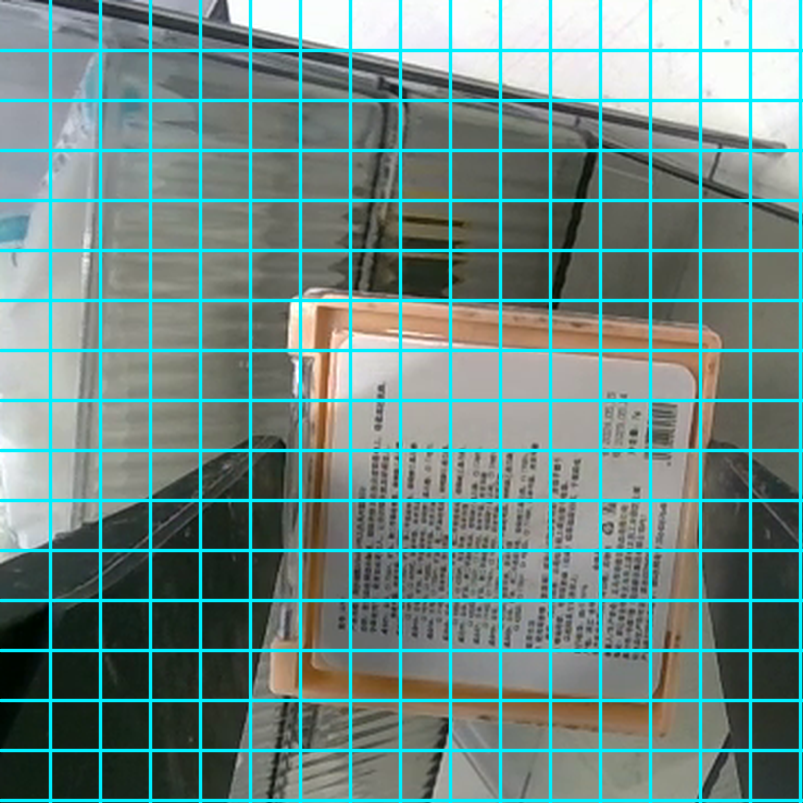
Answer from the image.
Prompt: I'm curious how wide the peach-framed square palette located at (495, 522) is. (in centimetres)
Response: 6.5 cm

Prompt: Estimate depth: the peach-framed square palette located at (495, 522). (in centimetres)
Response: 13.6 cm

